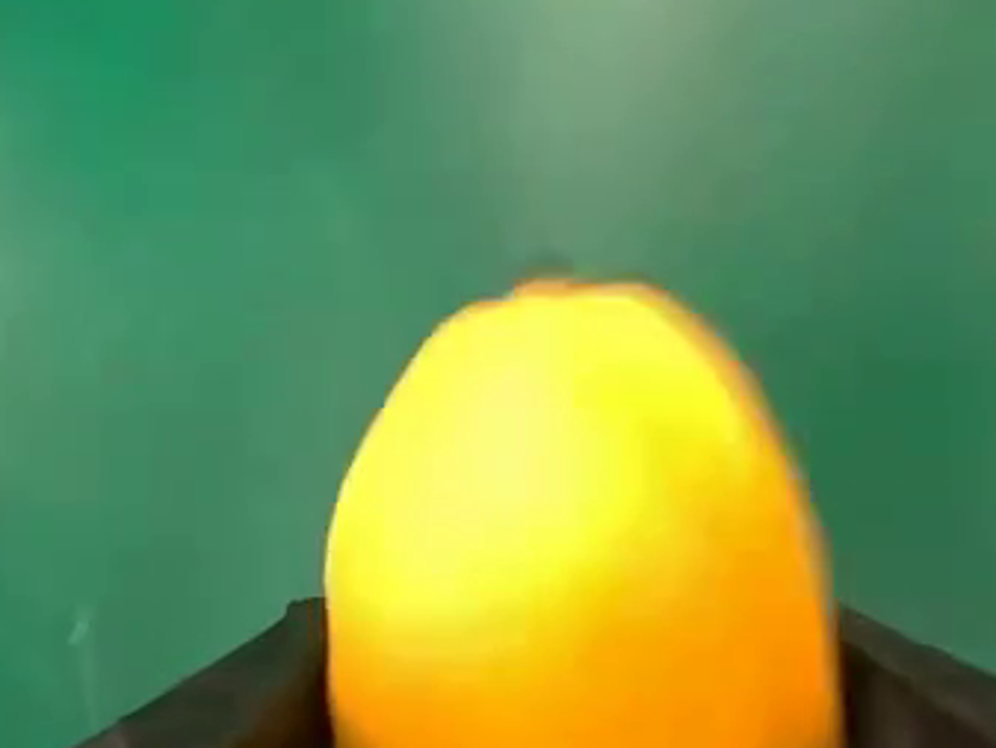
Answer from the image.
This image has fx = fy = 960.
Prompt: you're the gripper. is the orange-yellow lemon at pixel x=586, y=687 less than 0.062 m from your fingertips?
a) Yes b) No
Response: a) Yes

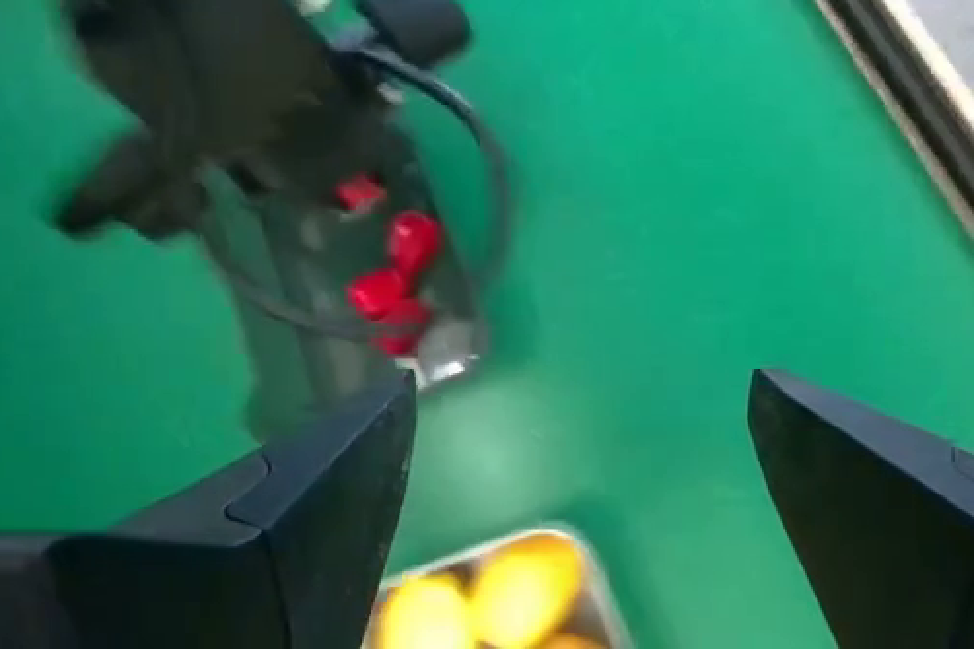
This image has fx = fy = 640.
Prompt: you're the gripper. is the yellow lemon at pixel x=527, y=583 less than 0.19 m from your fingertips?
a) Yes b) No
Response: b) No

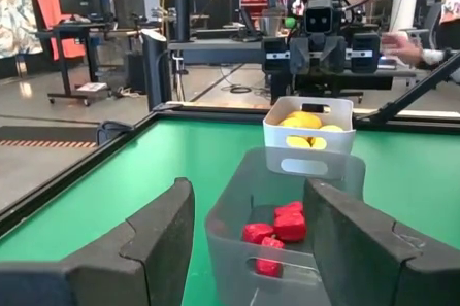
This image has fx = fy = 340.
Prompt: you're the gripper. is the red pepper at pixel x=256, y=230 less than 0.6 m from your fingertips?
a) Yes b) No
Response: a) Yes

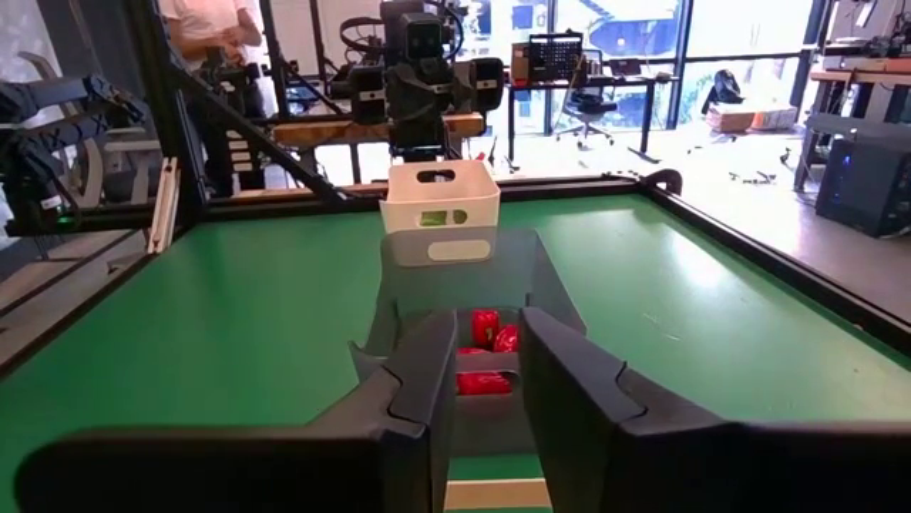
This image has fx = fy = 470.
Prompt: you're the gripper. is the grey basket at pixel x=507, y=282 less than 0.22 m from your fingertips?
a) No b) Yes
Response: a) No

